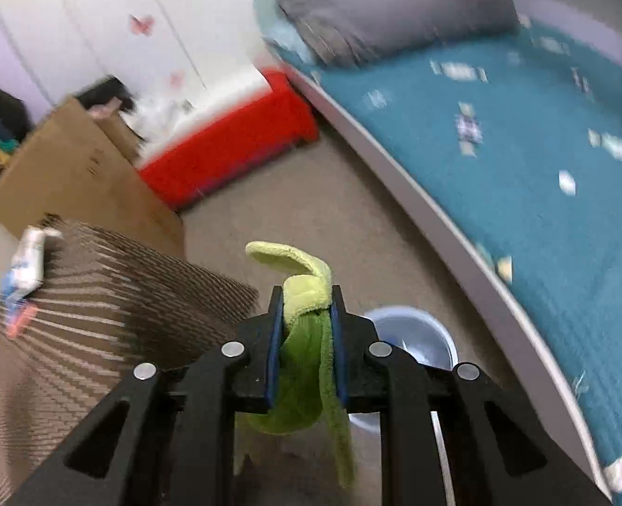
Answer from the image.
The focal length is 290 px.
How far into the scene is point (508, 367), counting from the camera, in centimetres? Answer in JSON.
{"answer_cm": 60.2}

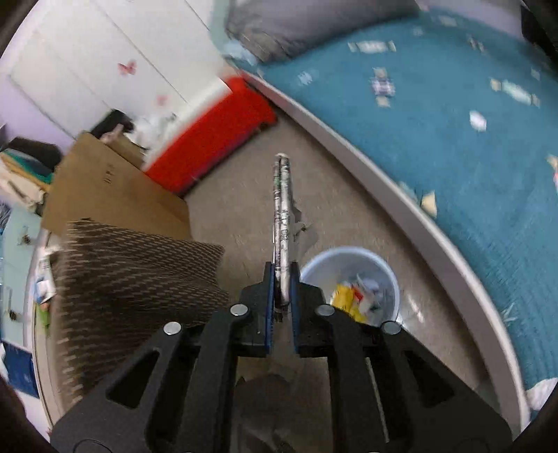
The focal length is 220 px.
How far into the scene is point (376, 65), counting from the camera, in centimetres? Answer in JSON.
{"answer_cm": 45.9}

